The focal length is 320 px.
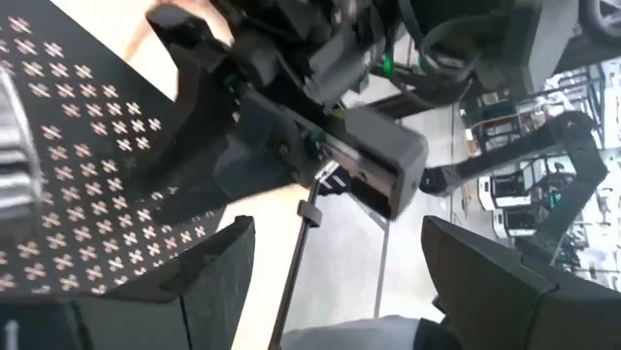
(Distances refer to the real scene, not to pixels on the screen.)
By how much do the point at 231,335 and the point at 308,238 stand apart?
45.2cm

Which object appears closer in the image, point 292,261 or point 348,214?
point 292,261

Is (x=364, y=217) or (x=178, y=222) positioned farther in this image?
(x=364, y=217)

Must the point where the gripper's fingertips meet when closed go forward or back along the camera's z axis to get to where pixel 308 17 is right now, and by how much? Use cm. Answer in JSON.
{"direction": "forward", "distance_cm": 2.3}

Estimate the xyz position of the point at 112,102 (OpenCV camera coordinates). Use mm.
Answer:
(-124, -46, 191)

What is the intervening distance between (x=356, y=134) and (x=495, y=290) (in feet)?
0.235

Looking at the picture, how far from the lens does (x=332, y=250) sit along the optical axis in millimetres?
1942

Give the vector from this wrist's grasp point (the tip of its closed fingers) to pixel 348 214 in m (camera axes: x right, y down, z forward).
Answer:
(0.231, 0.226, 2.020)

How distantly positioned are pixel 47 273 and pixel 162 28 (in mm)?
144

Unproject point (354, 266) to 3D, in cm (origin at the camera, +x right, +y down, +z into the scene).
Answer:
(27.8, 59.4, 210.5)

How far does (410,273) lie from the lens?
2799 millimetres

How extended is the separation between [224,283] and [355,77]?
0.133 metres

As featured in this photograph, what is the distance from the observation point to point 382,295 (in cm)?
232.7

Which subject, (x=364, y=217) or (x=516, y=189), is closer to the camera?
(x=364, y=217)

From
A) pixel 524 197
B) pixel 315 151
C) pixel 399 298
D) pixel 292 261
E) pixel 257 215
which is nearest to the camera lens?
pixel 315 151

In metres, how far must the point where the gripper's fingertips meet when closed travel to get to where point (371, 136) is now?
0.039

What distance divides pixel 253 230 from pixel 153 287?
4.3 cm

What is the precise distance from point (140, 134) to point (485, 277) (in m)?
0.206

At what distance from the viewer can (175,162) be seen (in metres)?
0.164

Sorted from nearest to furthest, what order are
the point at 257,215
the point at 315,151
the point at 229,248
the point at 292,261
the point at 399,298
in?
the point at 229,248 → the point at 315,151 → the point at 257,215 → the point at 292,261 → the point at 399,298

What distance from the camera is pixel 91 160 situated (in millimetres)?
179

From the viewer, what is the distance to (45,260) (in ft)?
0.517

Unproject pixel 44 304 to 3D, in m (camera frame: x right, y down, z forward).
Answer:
(-0.030, 0.014, 0.035)

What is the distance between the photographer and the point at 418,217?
3.121 metres

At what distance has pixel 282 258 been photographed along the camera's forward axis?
478 mm

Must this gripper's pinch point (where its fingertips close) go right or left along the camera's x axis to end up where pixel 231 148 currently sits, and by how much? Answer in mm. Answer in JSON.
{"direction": "left", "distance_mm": 48}

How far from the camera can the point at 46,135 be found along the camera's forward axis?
164mm
